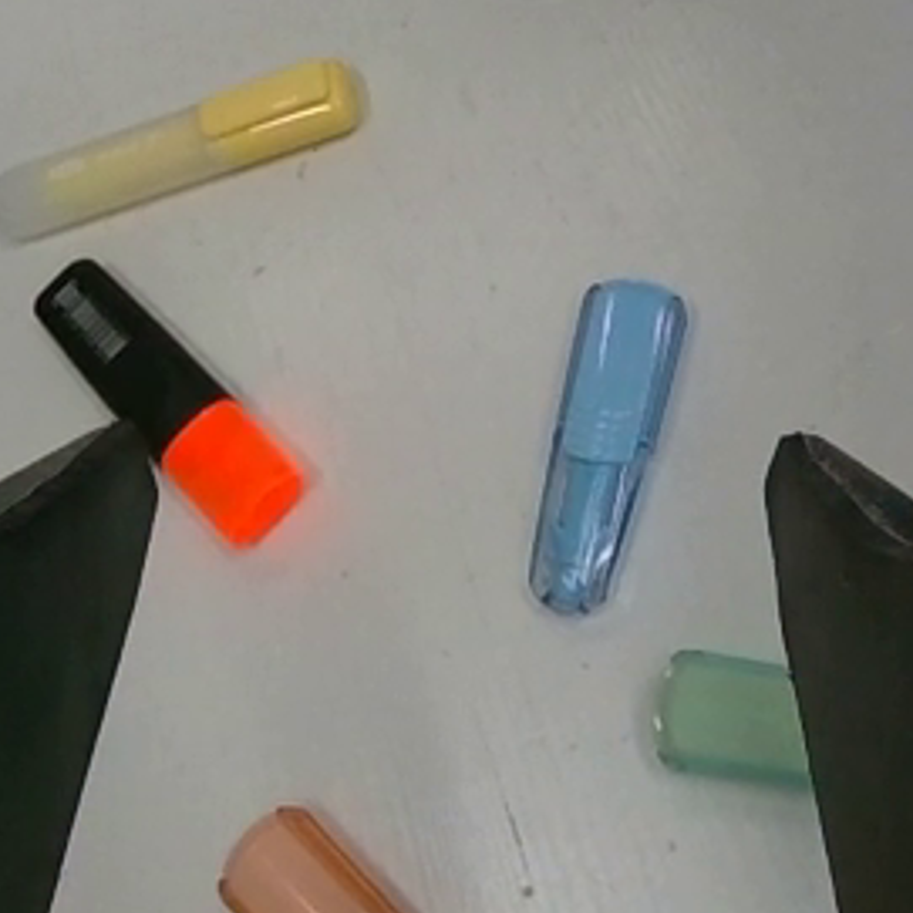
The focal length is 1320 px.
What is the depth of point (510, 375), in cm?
35.3
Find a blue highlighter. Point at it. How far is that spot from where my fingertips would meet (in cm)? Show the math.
Where the fingertips would meet: pixel (457, 467), depth ≈ 14.9 cm
Blue highlighter: pixel (628, 341), depth ≈ 33.4 cm
Forward = object depth - fingertip depth = 33.4 - 14.9 = 18.5 cm
Right of the fingertips ≈ 3.5 cm
Down from the fingertips ≈ -1.1 cm
Straight-line distance = sqrt(forward^2 + right^2 + down^2) = sqrt(18.5^2 + 3.5^2 + (-1.1)^2) = 18.9 cm
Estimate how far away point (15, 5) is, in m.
0.453
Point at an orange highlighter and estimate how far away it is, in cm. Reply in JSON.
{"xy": [210, 443], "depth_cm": 35.0}
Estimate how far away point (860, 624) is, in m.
0.114
